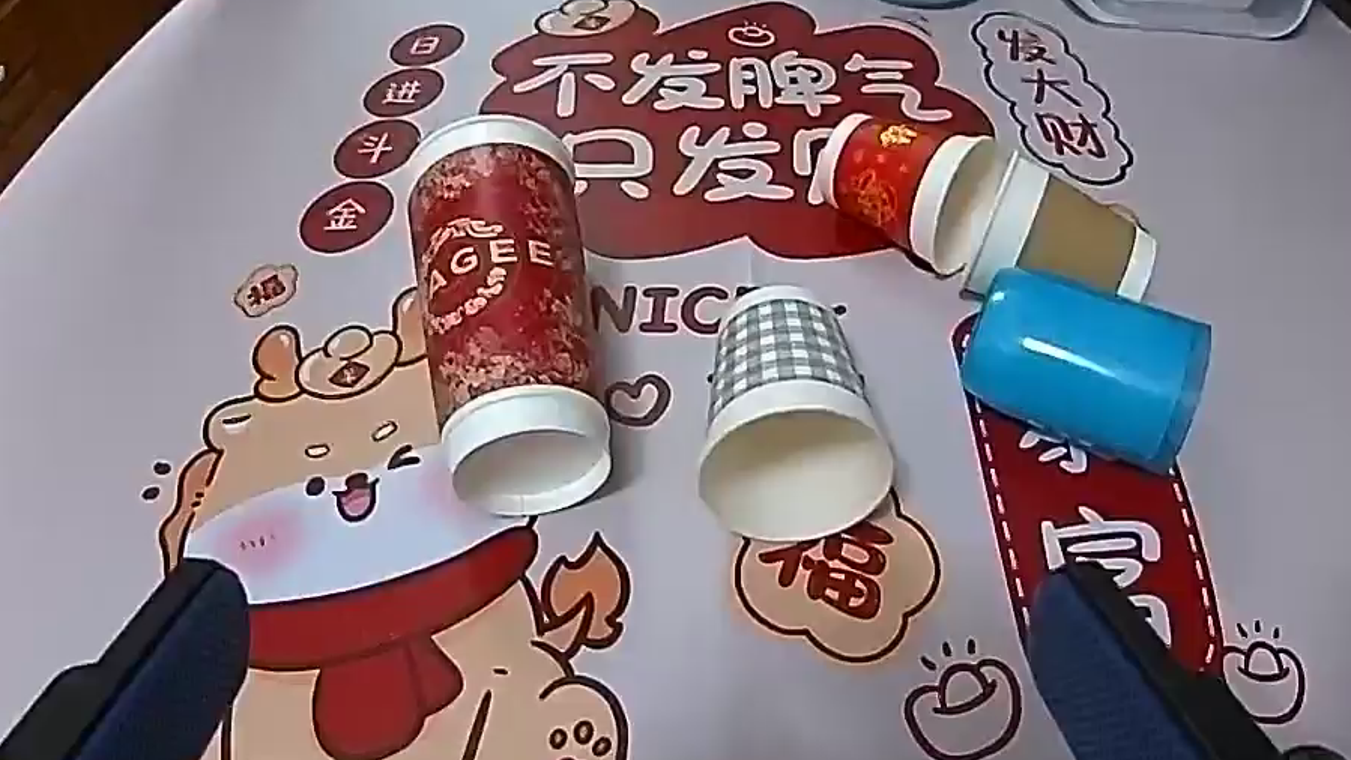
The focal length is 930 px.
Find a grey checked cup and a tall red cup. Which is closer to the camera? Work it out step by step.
Grey checked cup: pixel (789, 410), depth ≈ 31.1 cm
Tall red cup: pixel (504, 305), depth ≈ 35.4 cm
Comparison: 31.1 < 35.4
Answer: grey checked cup
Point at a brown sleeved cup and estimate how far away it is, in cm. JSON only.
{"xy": [1064, 238], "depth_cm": 39.2}
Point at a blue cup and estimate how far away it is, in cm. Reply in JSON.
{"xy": [1087, 361], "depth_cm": 34.0}
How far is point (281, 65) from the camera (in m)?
0.658
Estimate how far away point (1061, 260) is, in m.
0.389
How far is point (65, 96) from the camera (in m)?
1.521
